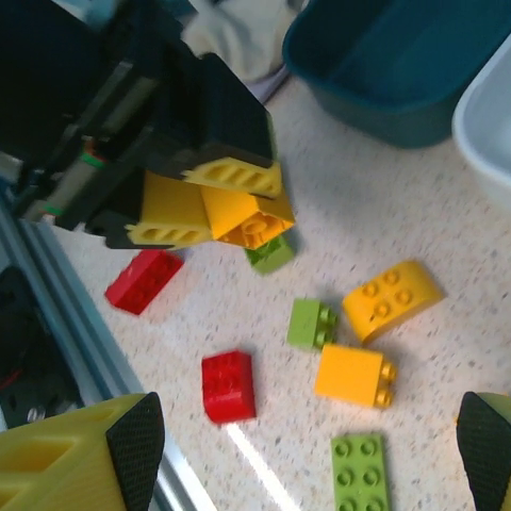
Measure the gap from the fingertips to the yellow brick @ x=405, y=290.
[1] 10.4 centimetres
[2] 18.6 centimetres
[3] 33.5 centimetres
2
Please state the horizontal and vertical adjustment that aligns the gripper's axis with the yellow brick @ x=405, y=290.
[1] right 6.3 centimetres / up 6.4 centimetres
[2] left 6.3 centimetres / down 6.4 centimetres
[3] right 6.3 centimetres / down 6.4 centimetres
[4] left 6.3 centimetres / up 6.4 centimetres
3
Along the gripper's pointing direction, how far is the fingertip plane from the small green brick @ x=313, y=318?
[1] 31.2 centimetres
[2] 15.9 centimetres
2
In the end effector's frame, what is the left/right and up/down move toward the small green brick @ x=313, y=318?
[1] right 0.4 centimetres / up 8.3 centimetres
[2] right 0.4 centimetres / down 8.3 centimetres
2
